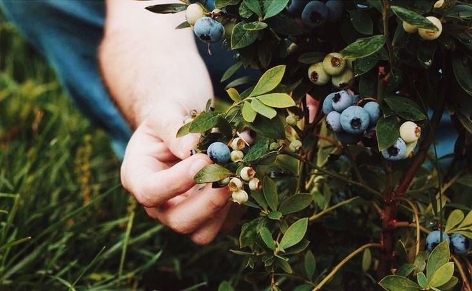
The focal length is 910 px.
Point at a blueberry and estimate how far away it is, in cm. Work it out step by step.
Pixel: (208, 29)
Edges: (195, 24), (222, 34)
Size in the image = √((222 − 195)² + (34 − 24)²) = 29 px
Actual size ≈ 1.9 cm
Distance = focal length × actual size ÷ size in the image = 910 × 1.9 ÷ 29 = 59.6 cm
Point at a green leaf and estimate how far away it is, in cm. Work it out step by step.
Pixel: (413, 18)
Edges: (390, 7), (438, 29)
Size in the image = √((438 − 390)² + (29 − 7)²) = 53 px
Actual size ≈ 3.0 cm
Distance = focal length × actual size ÷ size in the image = 910 × 3.0 ÷ 53 = 51.5 cm
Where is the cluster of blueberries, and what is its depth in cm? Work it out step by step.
Pixel: (236, 156)
Edges: (231, 141), (245, 202)
Size in the image = √((245 − 231)² + (202 − 141)²) = 63 px
Actual size ≈ 4.1 cm
Distance = focal length × actual size ÷ size in the image = 910 × 4.1 ÷ 63 = 59.2 cm
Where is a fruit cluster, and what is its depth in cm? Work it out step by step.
Pixel: (453, 242)
Edges: (426, 238), (469, 245)
Size in the image = √((469 − 426)² + (245 − 238)²) = 44 px
Actual size ≈ 3.1 cm
Distance = focal length × actual size ÷ size in the image = 910 × 3.1 ÷ 44 = 64.1 cm
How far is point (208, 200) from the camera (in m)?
0.69
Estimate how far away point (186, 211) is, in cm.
72.5
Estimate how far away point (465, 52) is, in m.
0.58
